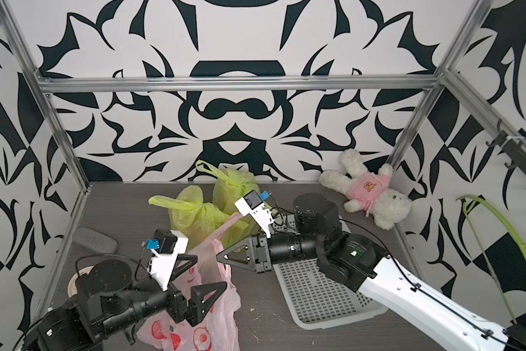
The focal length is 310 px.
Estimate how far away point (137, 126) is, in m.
1.077
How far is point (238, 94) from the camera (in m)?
0.996
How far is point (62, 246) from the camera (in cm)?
110.3
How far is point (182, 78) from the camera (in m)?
0.952
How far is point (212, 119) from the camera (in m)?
1.064
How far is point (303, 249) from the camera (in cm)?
55.2
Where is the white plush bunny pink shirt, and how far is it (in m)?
(373, 194), 1.089 m
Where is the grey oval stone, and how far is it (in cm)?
(103, 245), 100.8 cm
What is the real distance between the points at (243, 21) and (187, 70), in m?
0.204
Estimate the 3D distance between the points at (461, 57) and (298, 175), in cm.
59.1
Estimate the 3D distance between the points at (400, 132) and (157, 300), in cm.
104.2
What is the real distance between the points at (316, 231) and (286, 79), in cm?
61.4
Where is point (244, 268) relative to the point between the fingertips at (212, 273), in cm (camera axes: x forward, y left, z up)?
0.4, -6.0, 0.8
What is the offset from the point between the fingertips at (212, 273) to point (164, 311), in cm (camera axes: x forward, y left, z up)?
-7.6, 7.5, -4.7
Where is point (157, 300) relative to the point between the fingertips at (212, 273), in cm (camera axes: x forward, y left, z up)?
-8.2, 8.4, -2.8
